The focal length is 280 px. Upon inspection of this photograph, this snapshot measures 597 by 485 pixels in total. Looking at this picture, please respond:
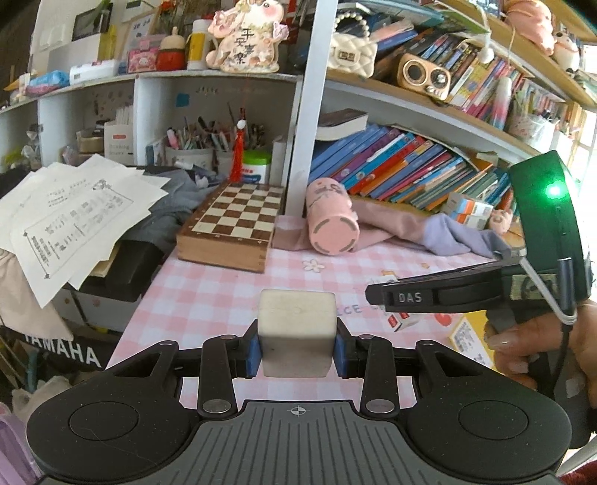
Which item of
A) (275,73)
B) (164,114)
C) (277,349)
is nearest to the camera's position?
(277,349)

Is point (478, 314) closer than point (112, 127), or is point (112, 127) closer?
point (478, 314)

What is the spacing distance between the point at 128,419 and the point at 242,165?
0.644m

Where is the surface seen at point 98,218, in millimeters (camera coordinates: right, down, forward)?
(-356, -69, 396)

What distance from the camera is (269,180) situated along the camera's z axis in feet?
2.185

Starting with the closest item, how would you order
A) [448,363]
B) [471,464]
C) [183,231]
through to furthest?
1. [471,464]
2. [448,363]
3. [183,231]

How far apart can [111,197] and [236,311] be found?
341 millimetres

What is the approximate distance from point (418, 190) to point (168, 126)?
2.478ft

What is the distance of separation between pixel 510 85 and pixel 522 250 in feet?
1.509

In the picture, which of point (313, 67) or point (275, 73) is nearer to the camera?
point (313, 67)

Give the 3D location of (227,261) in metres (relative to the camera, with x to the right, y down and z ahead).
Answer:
(-0.113, 0.006, 0.426)

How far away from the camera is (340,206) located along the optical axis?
480 millimetres

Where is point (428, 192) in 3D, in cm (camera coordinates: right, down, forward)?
(35.4, -18.0, 69.6)

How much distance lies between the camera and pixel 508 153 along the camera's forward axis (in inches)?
30.11

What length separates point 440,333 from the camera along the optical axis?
37.9 centimetres

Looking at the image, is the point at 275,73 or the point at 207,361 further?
the point at 275,73

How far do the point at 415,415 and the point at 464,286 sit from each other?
0.100m

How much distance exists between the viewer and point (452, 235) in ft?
2.062

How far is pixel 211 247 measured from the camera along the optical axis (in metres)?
0.415

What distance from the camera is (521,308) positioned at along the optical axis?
12.2 cm

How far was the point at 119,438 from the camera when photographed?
1.64 inches

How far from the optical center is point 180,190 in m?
0.482

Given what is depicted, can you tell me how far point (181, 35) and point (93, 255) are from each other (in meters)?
0.530
